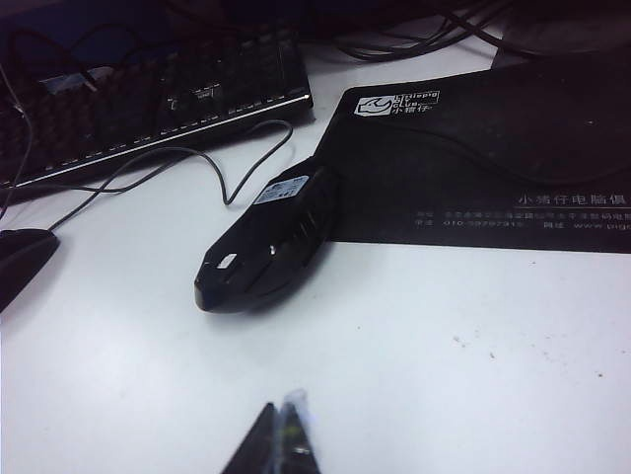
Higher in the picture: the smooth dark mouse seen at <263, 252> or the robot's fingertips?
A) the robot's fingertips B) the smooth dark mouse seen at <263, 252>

B) the smooth dark mouse seen at <263, 252>

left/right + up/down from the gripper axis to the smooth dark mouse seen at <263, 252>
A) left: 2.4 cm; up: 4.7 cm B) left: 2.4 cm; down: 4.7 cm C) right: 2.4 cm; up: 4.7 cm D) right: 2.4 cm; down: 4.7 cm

B) left: 2.4 cm; down: 4.7 cm

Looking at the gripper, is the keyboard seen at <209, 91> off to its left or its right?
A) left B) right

A) left

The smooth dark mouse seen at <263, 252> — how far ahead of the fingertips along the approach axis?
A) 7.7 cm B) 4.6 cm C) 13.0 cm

C) 13.0 cm

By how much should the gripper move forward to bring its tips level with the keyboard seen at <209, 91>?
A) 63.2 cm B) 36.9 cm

B) 36.9 cm

